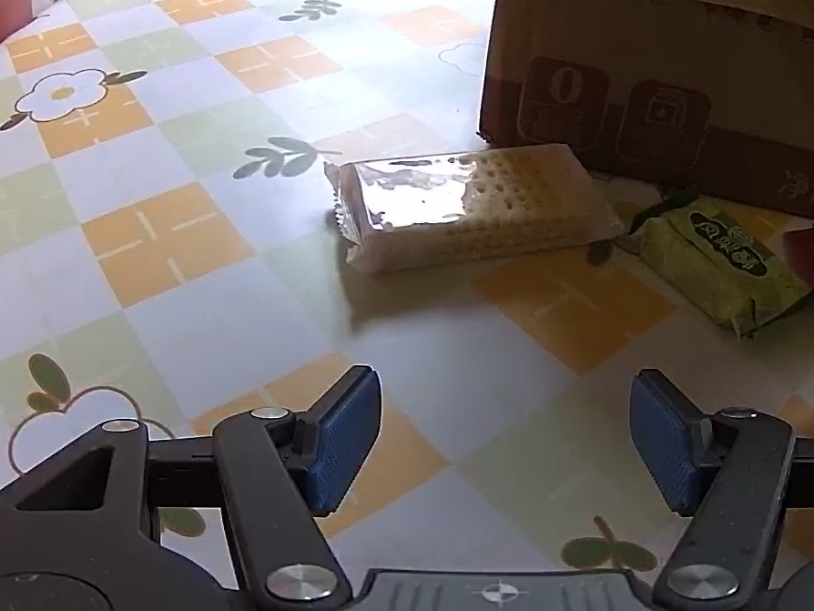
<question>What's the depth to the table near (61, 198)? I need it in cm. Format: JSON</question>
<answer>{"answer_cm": 24.8}</answer>
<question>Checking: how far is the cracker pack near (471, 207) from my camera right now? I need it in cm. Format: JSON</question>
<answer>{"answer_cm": 25.1}</answer>
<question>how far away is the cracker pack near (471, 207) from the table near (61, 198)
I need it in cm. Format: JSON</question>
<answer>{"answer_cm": 17.7}</answer>
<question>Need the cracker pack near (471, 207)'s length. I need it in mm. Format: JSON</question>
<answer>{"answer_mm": 103}</answer>
